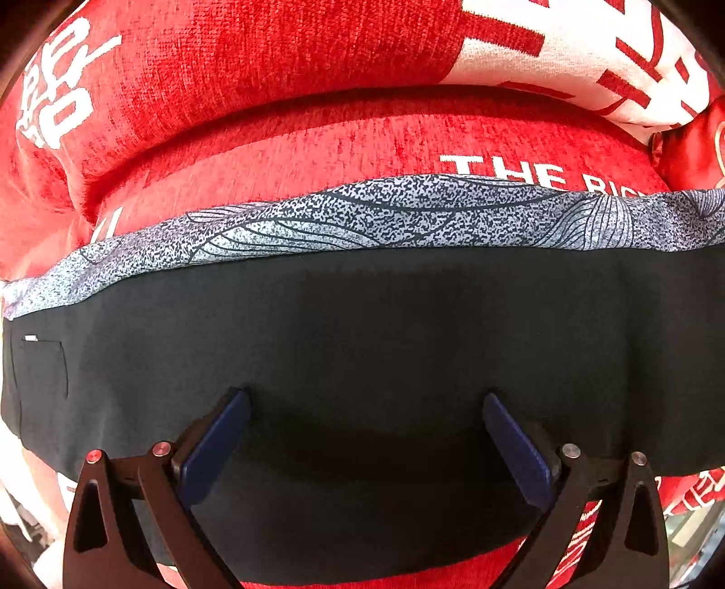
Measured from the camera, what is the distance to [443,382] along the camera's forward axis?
127mm

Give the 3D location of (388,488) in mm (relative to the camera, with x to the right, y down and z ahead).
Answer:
(11, 84, 110)

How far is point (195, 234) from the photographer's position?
0.501 feet

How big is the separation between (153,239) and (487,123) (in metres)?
0.298

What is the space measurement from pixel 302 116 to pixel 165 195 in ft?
0.514

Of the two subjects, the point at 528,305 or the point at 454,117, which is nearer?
the point at 528,305

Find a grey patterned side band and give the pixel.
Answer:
(363, 218)

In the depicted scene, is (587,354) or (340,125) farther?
(340,125)

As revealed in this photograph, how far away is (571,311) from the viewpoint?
131mm

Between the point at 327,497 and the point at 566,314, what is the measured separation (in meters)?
0.161

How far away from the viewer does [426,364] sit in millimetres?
132

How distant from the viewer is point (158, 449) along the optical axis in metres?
0.064

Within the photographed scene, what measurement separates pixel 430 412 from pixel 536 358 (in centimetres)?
6.3

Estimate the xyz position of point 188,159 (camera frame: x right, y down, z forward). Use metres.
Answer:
(-0.180, -0.153, 0.215)

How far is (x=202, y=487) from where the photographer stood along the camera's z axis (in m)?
0.065

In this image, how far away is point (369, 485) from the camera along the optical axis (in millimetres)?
112

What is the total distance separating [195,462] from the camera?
0.214 ft

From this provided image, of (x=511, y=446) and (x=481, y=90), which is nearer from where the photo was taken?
(x=511, y=446)
